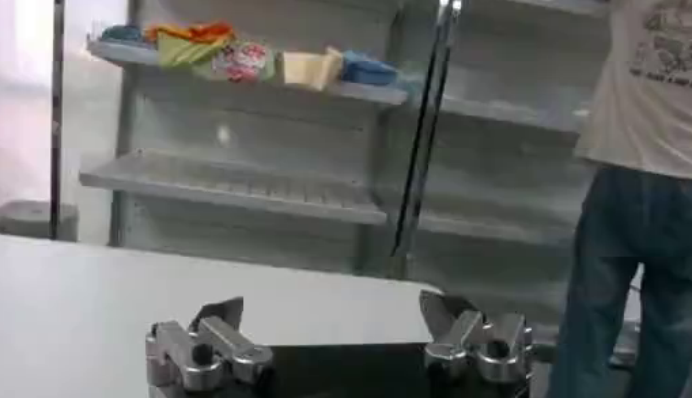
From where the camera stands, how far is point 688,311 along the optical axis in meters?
1.146

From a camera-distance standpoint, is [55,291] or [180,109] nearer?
[55,291]

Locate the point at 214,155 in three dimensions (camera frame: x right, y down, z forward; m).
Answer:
(-0.485, -0.159, 1.632)

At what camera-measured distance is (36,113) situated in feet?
5.767

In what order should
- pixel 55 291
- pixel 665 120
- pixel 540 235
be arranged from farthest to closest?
pixel 540 235, pixel 665 120, pixel 55 291

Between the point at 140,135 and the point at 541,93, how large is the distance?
140.0 centimetres

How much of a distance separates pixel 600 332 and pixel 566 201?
600mm

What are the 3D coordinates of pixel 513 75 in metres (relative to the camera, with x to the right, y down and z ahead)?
(0.538, -0.399, 1.489)

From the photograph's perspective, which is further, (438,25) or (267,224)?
(267,224)

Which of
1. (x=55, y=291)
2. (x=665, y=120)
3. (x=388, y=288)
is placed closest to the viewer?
(x=55, y=291)

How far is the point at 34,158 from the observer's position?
1.790 meters

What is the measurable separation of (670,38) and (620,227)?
0.439m

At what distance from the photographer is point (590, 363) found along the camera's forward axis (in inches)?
47.66

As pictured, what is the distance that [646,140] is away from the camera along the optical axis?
108.6 centimetres

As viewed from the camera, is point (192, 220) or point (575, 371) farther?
point (192, 220)

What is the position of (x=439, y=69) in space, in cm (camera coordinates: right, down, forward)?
(24.2, -33.6, 119.5)

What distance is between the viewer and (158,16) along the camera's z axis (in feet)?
5.065

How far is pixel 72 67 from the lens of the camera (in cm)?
114.8

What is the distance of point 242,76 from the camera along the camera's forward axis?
47.99 inches

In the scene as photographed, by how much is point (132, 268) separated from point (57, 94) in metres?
0.776

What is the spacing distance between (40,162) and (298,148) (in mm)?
1101

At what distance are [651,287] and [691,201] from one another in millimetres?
251

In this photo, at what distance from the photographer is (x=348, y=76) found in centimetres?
131.2
